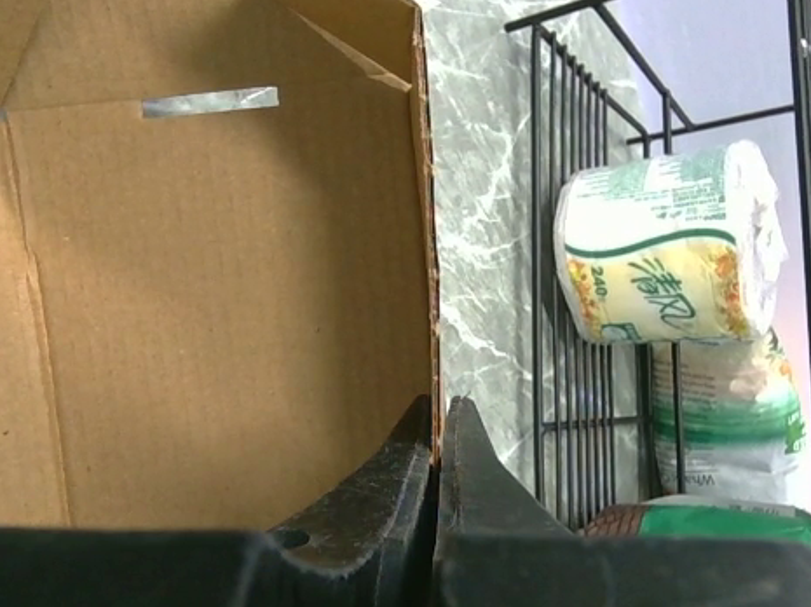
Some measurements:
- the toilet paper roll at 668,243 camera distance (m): 0.328
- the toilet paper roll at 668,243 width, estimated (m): 0.121
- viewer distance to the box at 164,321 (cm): 16.4
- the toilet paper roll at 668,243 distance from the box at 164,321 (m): 0.239
